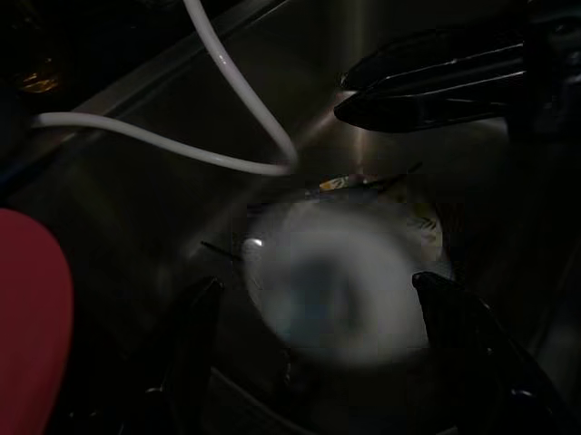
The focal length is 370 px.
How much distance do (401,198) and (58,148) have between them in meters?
0.35

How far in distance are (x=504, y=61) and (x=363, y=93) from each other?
50mm

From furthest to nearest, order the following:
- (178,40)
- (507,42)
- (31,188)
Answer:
(178,40) → (31,188) → (507,42)

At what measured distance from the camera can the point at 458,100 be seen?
0.13 metres

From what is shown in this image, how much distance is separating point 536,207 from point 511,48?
353 millimetres

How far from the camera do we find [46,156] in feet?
0.89

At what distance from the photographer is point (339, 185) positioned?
472mm

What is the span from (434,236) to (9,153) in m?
0.38

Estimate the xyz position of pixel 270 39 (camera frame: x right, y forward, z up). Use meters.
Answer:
(-0.024, 0.404, 0.198)

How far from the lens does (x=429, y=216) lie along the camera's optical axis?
420 millimetres

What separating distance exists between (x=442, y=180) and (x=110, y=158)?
1.215 ft

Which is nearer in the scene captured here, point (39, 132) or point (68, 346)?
point (68, 346)

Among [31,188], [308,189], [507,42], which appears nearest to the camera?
[507,42]

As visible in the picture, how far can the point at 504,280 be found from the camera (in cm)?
36.0

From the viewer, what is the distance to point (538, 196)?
417 millimetres

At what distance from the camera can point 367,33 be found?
491 millimetres

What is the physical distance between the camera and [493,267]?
0.38 metres

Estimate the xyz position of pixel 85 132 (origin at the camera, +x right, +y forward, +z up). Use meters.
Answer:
(-0.164, 0.290, 0.068)

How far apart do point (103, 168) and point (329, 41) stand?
1.086ft

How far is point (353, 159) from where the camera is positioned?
19.63 inches

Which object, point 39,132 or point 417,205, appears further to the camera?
point 417,205

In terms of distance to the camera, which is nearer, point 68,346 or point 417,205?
point 68,346

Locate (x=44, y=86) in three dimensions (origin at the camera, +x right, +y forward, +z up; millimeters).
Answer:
(-208, 306, 111)
